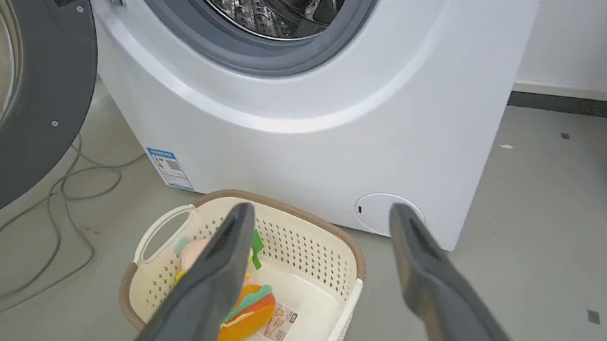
(1) Of the surface at (239, 241) and the surface at (180, 204), which has the smaller depth?
Solution: surface at (239, 241)
(2) How far away from the viewer does the surface at (338, 246) sit in centimeters? Just the number.
Solution: 47.4
(3) Along the viewing direction, how far away is the surface at (156, 246) in centimeters? Just the number.
Solution: 50.5
(4) Estimate the true distance between the surface at (276, 325) and the surface at (156, 246). Report lengths in centimeters. Just the number.
Solution: 21.9
